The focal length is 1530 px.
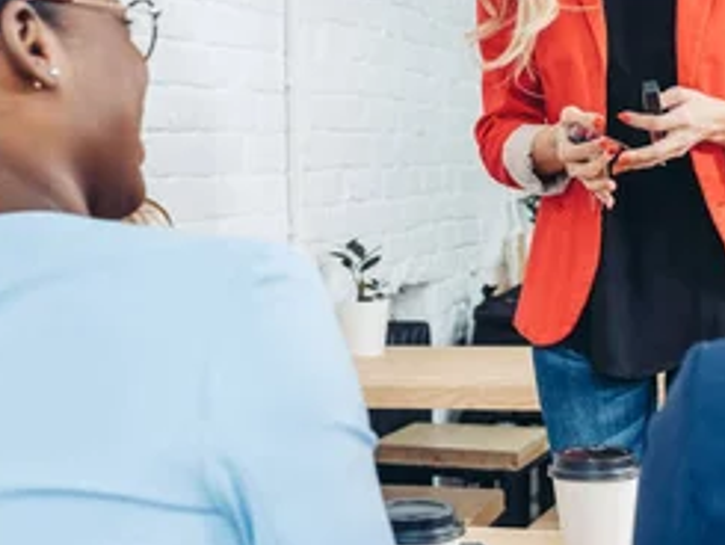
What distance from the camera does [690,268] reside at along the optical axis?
194 cm

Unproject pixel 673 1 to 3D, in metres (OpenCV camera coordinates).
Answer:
(0.41, -0.35, 1.97)

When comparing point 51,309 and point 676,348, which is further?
point 676,348

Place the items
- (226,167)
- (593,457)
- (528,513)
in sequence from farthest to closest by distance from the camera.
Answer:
(528,513) → (226,167) → (593,457)

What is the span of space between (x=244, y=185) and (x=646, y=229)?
1.66 meters

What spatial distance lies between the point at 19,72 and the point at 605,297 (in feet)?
3.62

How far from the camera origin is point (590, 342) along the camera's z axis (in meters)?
1.95

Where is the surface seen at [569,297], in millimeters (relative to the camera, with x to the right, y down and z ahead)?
(265, 32, 1951)

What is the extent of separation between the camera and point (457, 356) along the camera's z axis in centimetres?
358

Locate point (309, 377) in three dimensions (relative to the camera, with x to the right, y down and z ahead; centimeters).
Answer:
(-3, 6, 90)

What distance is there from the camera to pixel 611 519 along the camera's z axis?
1.41m

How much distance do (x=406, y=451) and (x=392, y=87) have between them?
128cm

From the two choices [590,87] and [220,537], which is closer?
[220,537]

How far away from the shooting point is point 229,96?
11.2 feet

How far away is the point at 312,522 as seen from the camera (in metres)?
0.90

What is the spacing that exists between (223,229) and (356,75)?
98 cm

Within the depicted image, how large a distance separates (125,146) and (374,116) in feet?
10.9

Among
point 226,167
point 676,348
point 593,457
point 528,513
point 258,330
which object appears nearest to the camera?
point 258,330

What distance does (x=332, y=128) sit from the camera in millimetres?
4024

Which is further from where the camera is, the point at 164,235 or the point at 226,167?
the point at 226,167

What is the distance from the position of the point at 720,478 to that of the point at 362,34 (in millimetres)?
3496

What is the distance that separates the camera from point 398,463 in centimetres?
367

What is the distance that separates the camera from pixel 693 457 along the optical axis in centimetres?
84
